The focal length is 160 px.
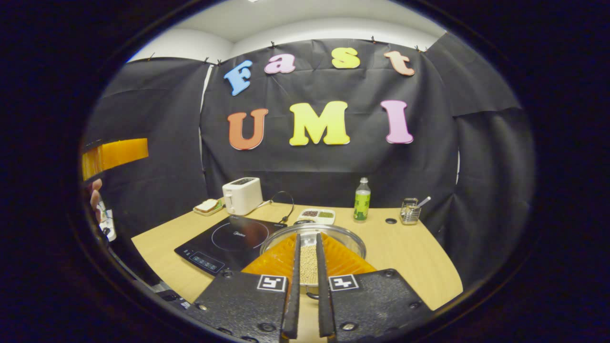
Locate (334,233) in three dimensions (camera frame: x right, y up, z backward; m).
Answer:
(0.089, -0.209, -0.451)

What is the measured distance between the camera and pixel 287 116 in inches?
35.00

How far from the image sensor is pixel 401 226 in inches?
20.88

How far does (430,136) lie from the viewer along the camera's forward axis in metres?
0.693

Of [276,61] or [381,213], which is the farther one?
[276,61]

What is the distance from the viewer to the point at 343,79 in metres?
0.792

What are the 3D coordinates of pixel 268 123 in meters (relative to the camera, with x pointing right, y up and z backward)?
(-0.240, 0.376, -0.899)

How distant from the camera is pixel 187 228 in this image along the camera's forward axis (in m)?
0.467

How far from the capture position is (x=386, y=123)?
0.769m

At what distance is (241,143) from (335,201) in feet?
2.439

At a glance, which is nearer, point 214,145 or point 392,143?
point 392,143

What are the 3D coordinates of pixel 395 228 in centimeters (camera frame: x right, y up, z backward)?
(36.7, -24.9, -51.7)

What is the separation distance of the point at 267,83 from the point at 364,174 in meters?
0.929

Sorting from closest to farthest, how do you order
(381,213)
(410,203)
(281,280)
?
1. (281,280)
2. (410,203)
3. (381,213)

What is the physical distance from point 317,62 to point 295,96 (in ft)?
1.202

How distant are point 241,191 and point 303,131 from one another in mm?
541

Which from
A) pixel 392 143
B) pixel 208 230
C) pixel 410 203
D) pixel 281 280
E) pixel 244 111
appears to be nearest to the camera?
pixel 281 280

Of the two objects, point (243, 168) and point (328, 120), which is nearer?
point (328, 120)

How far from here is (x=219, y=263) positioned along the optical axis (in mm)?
279

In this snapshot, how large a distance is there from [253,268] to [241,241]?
0.391 meters

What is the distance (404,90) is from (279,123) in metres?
0.857

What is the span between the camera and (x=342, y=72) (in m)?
0.781

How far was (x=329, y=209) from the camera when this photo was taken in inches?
28.72
